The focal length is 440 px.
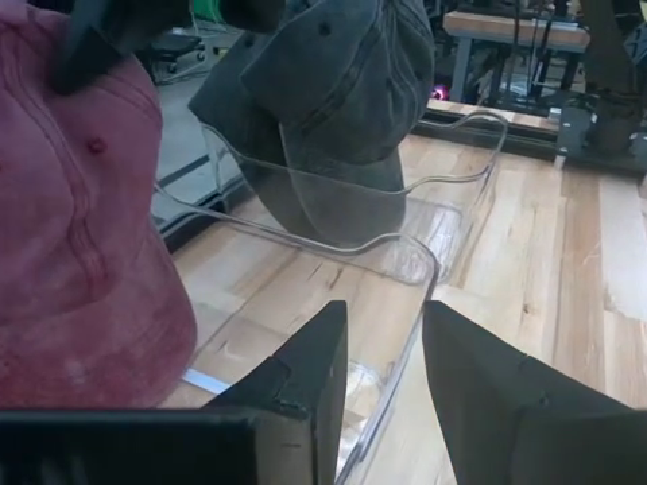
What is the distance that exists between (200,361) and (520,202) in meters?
0.38

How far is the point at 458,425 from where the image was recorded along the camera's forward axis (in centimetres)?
8.0

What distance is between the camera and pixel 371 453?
9.70 inches

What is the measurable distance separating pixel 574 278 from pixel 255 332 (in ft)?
0.92

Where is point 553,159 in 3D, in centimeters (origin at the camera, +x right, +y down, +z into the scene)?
(31.2, -11.3, 57.5)

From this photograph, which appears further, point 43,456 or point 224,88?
point 224,88

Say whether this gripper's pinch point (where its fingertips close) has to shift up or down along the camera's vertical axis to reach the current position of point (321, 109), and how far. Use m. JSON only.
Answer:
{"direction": "up", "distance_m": 0.116}

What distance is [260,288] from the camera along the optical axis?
0.36 m

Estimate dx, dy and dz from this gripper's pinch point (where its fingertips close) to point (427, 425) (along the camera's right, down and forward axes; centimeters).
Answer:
(4.7, 9.1, 15.1)

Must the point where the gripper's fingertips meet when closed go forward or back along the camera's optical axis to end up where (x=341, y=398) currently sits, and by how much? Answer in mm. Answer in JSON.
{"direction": "back", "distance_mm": 19}

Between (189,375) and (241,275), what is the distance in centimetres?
10.6

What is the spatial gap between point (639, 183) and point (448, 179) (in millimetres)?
245

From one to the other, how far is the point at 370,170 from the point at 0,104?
258mm

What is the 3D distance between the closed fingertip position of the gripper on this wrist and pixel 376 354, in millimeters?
206

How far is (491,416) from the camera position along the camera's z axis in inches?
2.62

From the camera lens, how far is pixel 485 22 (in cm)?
162.4

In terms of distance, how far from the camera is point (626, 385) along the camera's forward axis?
0.28 m

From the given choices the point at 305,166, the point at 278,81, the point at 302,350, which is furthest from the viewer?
the point at 305,166

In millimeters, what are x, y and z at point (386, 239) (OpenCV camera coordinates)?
(60, -3, 415)

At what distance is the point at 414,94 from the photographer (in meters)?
0.36

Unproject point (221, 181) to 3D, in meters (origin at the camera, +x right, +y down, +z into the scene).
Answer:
(-0.101, -0.061, 0.443)

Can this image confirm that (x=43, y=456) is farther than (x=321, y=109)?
No

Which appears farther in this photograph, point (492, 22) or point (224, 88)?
point (492, 22)

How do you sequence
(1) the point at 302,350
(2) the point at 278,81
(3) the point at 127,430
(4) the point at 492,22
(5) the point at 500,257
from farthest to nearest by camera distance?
1. (4) the point at 492,22
2. (5) the point at 500,257
3. (2) the point at 278,81
4. (1) the point at 302,350
5. (3) the point at 127,430

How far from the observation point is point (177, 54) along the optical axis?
386.2cm

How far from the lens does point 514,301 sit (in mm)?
350

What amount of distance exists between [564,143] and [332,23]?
1.363ft
